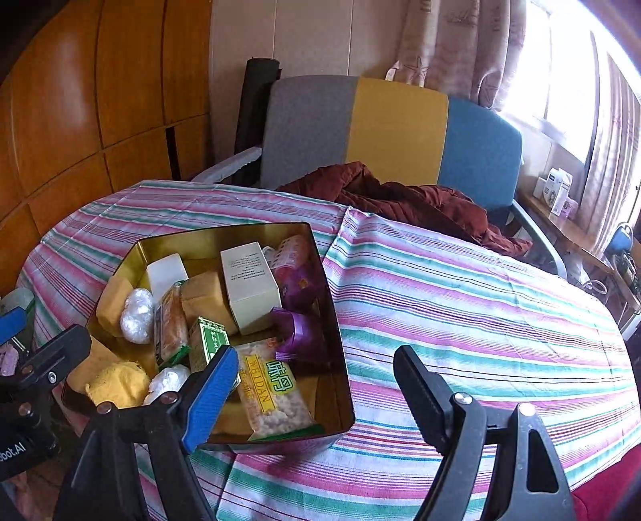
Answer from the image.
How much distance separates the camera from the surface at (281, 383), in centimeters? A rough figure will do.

The surface at (281, 383) sits about 19 cm away.

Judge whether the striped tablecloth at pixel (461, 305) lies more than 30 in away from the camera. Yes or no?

No.

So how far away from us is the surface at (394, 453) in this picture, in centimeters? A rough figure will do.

Its depth is about 17 cm.

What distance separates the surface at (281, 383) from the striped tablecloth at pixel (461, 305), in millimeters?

The distance is about 281 mm.

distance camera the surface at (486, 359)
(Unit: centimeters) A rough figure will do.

Looks like 25 cm.

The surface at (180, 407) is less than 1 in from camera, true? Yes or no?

No.

